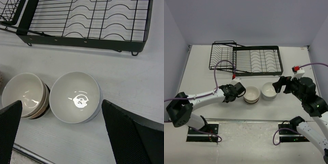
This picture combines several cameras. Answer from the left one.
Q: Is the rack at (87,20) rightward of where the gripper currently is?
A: yes
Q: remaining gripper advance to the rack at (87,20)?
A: ~37.9 centimeters
